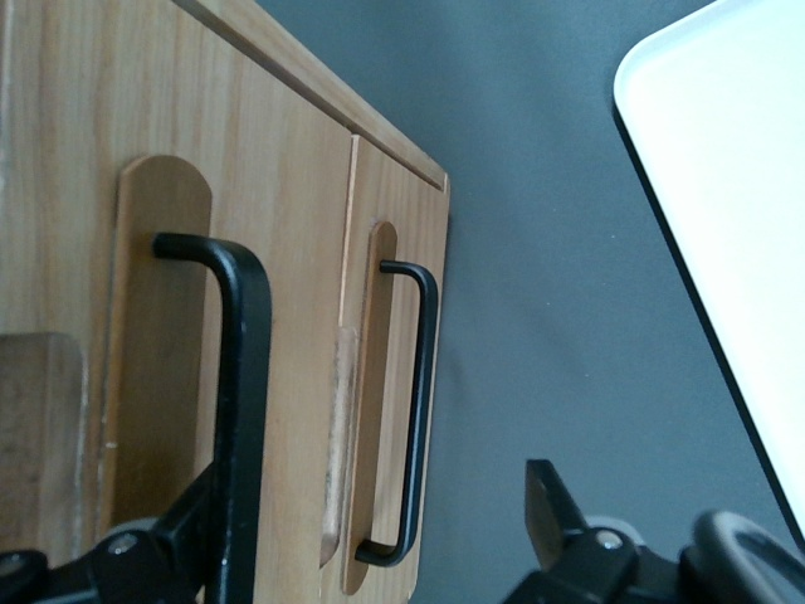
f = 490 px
> How far forward along the gripper's axis does the black bar handle at column 372, row 553 sit relative to the gripper's fingertips?
104 millimeters.
> Up or down, going by the wrist camera, to point the end effector at the black bar handle at column 372, row 553?
Down.
> The black bar handle at column 372, row 553, left of the hand or right of it?
Left.
